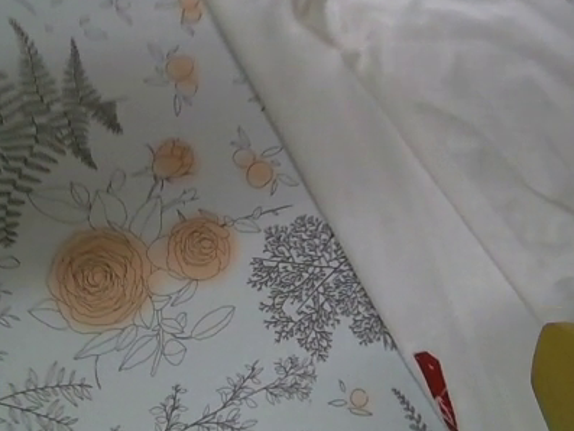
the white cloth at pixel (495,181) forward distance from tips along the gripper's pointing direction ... 17.3cm
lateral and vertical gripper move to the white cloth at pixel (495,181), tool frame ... 12.1cm to the right / 6.5cm down
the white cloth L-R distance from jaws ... 12.1cm to the right
